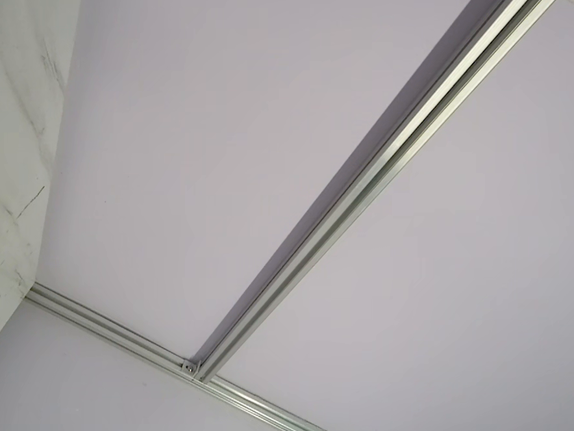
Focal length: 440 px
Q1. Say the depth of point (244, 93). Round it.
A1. 53cm

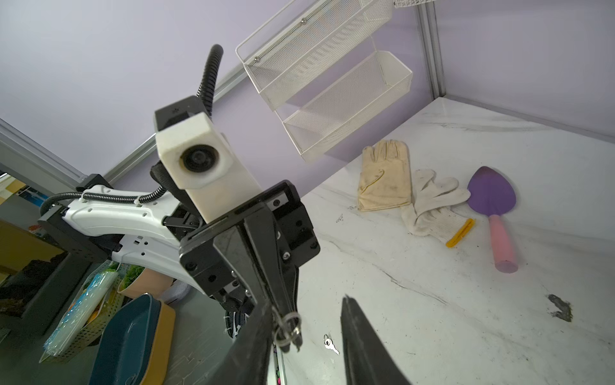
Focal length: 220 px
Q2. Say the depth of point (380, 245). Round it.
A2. 48cm

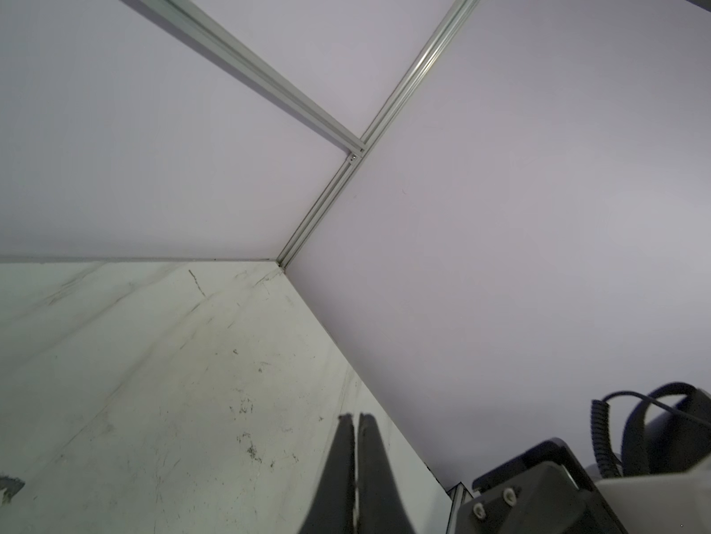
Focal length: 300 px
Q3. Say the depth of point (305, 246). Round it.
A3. 91cm

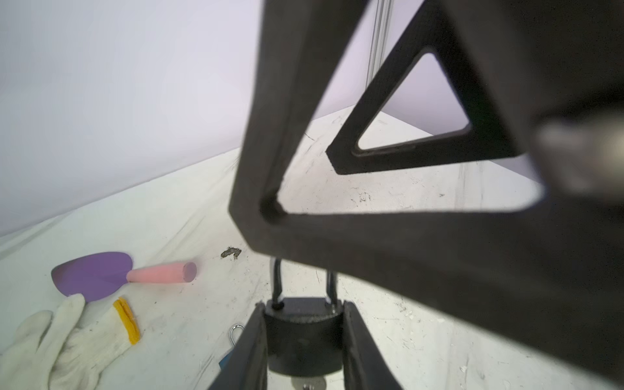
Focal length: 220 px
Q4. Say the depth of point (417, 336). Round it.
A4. 27cm

